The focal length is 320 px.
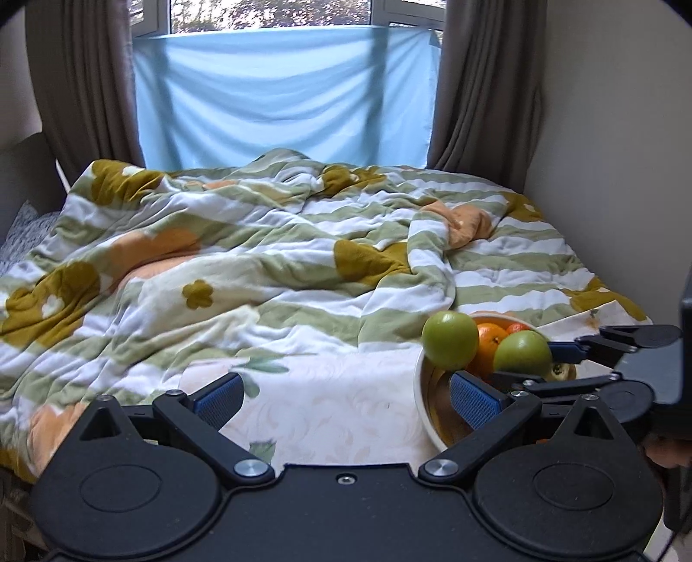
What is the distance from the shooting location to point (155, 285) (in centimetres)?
59.0

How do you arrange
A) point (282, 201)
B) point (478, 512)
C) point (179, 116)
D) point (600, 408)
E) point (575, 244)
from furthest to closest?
1. point (179, 116)
2. point (575, 244)
3. point (282, 201)
4. point (600, 408)
5. point (478, 512)

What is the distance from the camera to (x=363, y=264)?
2.229 ft

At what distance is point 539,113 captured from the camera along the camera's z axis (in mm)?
979

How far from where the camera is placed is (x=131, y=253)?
0.640 m

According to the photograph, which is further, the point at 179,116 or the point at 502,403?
the point at 179,116

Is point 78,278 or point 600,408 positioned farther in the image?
point 78,278

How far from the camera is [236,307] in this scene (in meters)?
0.620

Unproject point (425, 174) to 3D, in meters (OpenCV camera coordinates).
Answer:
(0.299, -0.480, 1.128)

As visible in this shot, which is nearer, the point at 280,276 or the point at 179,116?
the point at 280,276

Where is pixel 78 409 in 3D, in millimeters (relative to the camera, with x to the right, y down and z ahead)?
(-502, 202, 422)

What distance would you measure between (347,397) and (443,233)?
582 mm

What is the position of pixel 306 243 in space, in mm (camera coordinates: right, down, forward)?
(-89, -131, 713)

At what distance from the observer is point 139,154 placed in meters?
1.024

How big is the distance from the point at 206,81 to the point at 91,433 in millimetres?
1425

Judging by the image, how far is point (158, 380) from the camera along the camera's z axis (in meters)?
0.494

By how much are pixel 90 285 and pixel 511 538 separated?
0.876 m

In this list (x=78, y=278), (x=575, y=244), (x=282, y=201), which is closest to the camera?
(x=78, y=278)

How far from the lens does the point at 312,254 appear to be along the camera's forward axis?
26.80 inches

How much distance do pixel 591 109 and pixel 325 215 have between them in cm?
101.9

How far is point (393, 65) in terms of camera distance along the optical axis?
1080mm

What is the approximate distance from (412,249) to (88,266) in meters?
0.784

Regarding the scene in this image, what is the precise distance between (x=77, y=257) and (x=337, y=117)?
1.119m
